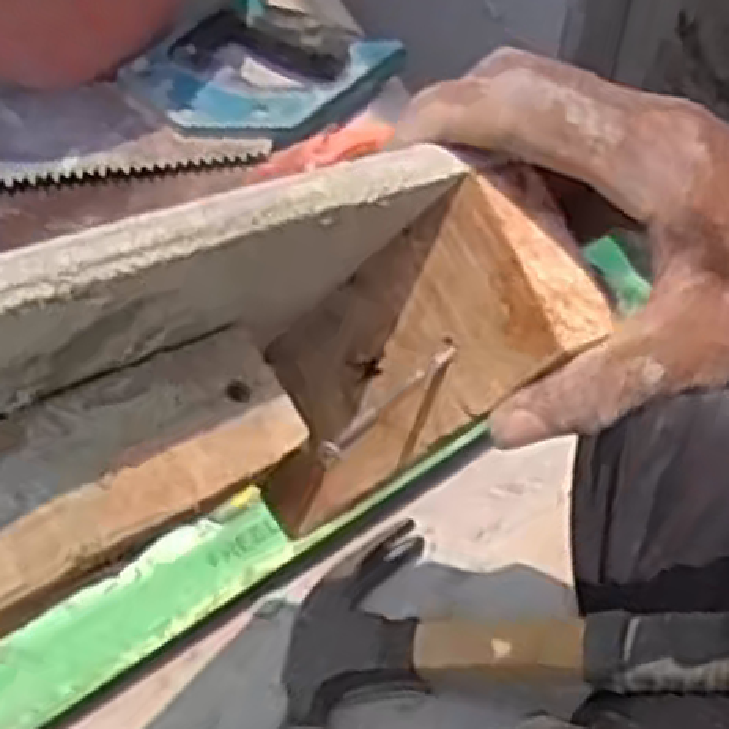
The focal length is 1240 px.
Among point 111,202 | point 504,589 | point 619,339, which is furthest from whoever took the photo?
point 111,202

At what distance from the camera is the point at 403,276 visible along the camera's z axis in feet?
1.179

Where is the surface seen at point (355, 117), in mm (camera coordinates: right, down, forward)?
(-5, -150, 770)

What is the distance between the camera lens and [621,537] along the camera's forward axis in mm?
636

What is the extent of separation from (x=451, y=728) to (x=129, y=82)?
426mm

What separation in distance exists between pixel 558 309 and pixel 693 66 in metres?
0.462

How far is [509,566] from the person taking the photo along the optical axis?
65.6 centimetres

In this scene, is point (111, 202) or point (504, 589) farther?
point (111, 202)

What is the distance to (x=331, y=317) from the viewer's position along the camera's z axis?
0.379 metres

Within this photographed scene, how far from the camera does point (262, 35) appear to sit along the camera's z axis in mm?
792

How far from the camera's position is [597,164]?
1.065 feet

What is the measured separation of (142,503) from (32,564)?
0.033 m

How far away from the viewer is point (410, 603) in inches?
25.72

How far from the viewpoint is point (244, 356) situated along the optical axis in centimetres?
33.0

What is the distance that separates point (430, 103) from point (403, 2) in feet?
2.666

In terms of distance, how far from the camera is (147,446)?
0.958ft

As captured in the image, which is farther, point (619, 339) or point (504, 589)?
point (504, 589)

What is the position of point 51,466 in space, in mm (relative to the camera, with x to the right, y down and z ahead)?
(-68, 23, 271)

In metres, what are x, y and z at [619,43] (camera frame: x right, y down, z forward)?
(0.162, -0.202, 0.794)

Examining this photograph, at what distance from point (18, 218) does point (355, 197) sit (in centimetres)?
47.9

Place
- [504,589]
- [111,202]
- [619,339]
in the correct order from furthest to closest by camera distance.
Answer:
[111,202], [504,589], [619,339]

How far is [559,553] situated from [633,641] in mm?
102
